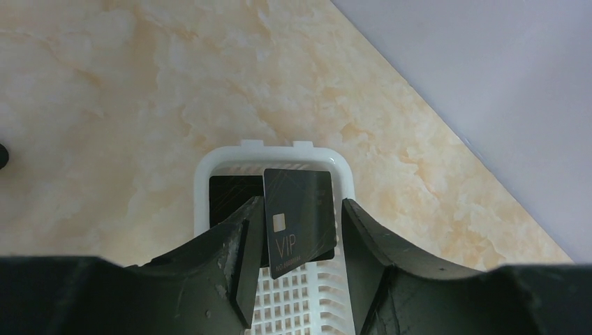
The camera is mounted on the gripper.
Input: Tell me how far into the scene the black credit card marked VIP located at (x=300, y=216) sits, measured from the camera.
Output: 187 millimeters
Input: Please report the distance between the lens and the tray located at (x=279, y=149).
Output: 201 millimeters
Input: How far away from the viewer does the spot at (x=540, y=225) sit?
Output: 346 millimeters
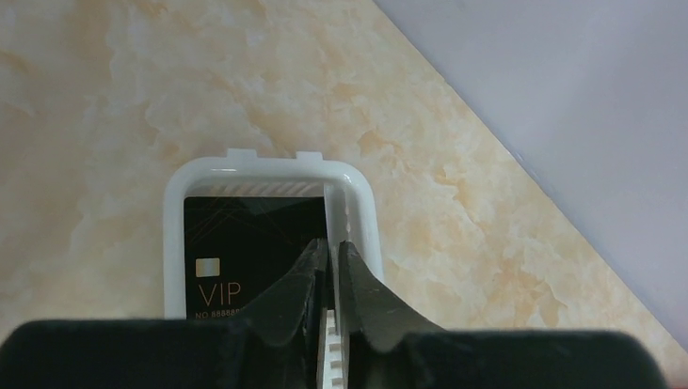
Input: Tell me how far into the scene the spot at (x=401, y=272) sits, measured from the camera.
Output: 271 millimeters
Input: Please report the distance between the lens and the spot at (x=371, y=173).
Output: 273 millimeters
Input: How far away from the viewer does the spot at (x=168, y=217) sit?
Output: 172 millimeters
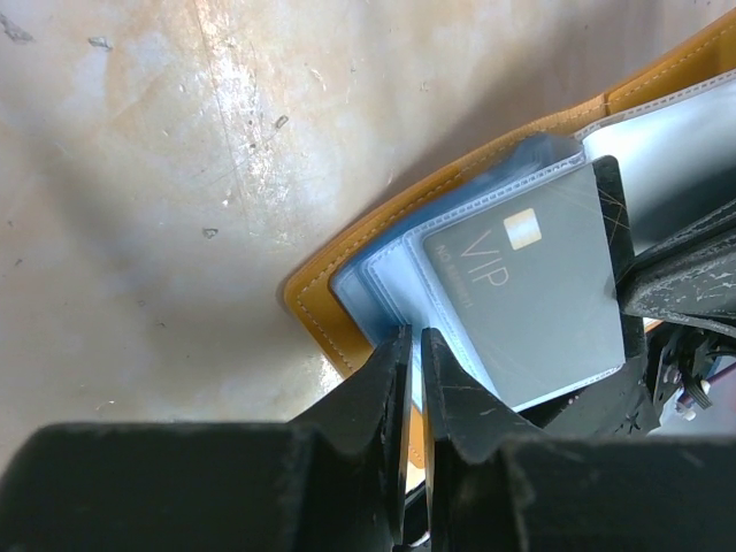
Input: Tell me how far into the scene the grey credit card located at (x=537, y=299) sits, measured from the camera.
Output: 145 millimeters
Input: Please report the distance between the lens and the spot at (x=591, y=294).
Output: 145 millimeters
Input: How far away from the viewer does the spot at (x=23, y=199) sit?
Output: 90 millimeters
